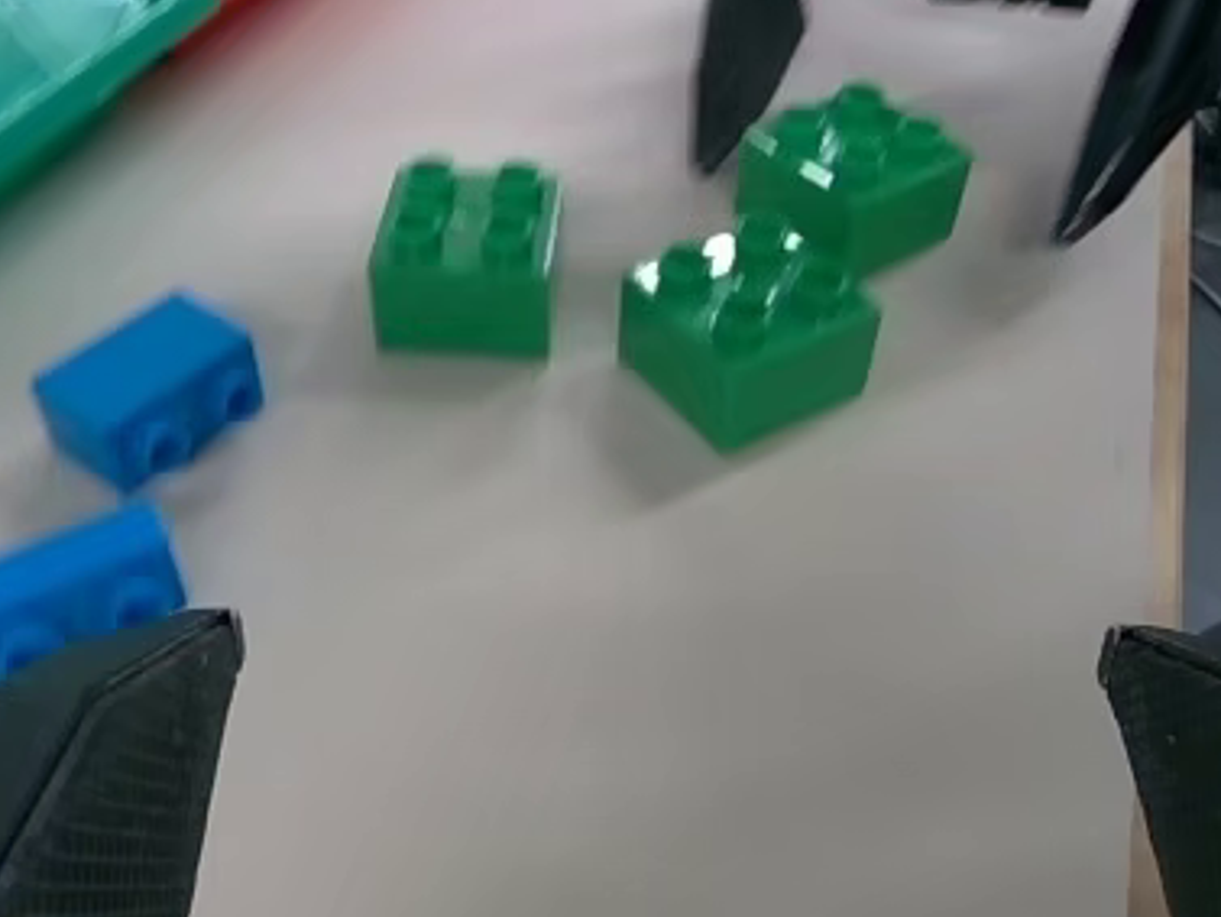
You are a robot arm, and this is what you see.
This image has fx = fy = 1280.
[request] For a two-finger grasp, how wide is the green stud-topped block seen at <746, 325>? Reply in plain English.
[reply] Probably around 3.9 centimeters.
